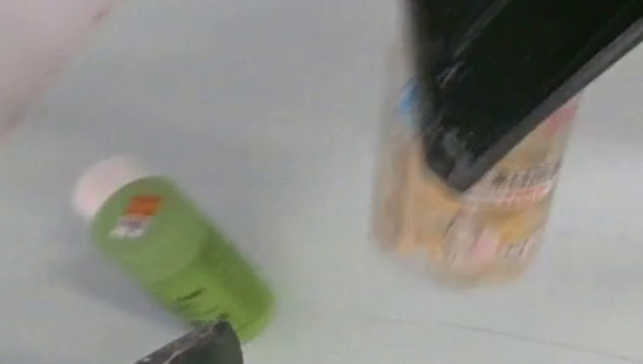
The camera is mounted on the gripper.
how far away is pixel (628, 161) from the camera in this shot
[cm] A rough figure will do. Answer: It's 42 cm away.
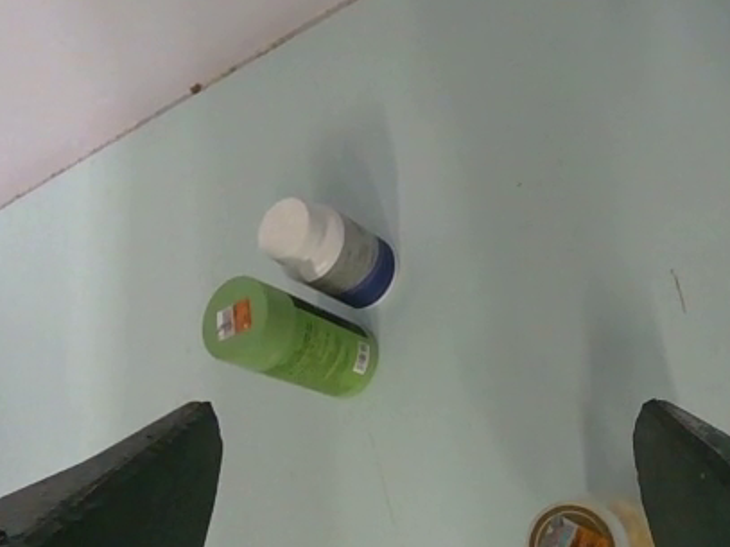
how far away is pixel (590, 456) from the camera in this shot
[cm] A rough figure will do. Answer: It's 40 cm away.
